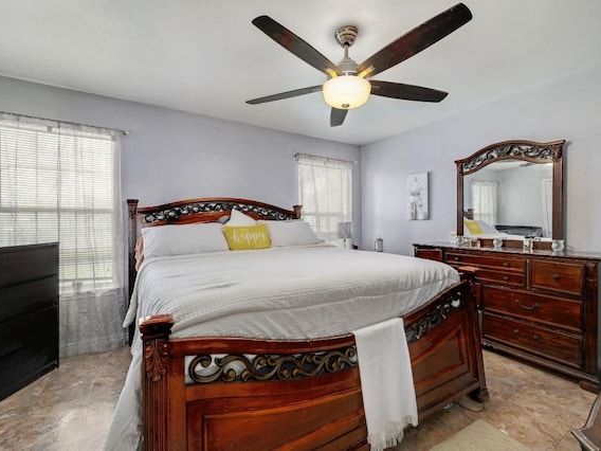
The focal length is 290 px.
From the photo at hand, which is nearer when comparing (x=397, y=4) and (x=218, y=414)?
(x=218, y=414)

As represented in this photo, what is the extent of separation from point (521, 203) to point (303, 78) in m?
2.51

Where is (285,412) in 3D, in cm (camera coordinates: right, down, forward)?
(-6, 76, 117)

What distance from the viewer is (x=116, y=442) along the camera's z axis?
952 millimetres

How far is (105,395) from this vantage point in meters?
2.04

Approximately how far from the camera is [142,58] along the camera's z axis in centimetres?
225

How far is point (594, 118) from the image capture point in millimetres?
2488

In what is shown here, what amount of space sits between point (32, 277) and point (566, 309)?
13.8 ft

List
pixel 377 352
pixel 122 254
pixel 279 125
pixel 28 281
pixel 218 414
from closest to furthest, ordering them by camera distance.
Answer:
pixel 218 414 → pixel 377 352 → pixel 28 281 → pixel 122 254 → pixel 279 125

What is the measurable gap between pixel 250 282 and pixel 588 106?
324 centimetres

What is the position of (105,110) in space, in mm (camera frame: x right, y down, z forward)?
(-1996, -1174, 2926)

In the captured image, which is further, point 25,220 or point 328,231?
point 328,231

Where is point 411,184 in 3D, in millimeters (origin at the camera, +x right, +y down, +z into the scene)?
(1552, -573, 4055)

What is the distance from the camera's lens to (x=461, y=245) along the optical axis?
3.30 meters

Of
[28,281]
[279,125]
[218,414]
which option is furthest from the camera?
[279,125]

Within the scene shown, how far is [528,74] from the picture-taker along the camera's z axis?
2.56 metres

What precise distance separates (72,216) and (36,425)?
1.75m

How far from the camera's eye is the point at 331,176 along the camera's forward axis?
4.50m

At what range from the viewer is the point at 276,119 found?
11.7 ft

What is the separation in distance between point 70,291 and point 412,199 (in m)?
4.10

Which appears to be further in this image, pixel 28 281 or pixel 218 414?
pixel 28 281

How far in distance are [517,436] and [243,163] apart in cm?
352

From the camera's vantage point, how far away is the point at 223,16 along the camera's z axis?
1793mm
